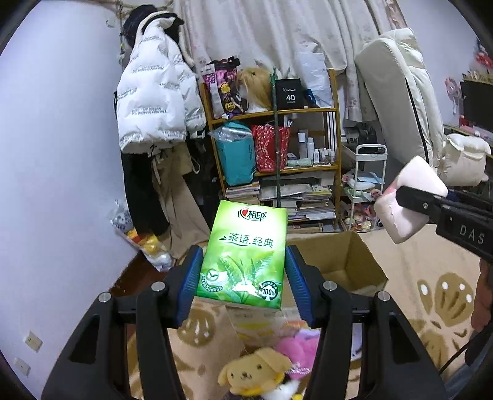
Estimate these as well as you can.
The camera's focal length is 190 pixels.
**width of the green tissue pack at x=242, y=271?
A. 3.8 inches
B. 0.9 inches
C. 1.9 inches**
C

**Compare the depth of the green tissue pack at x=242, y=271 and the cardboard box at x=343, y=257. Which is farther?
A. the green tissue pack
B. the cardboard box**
B

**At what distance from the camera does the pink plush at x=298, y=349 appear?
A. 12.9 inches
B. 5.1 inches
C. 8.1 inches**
C

